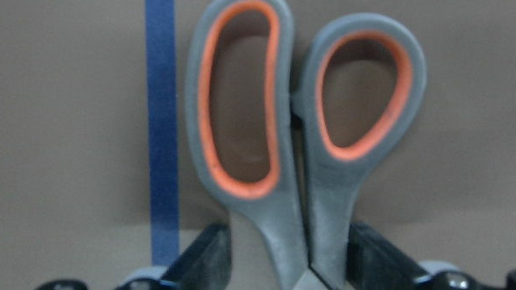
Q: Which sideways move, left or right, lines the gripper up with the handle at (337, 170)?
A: right
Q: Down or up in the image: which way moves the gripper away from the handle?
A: down
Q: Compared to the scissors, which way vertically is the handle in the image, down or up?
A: up
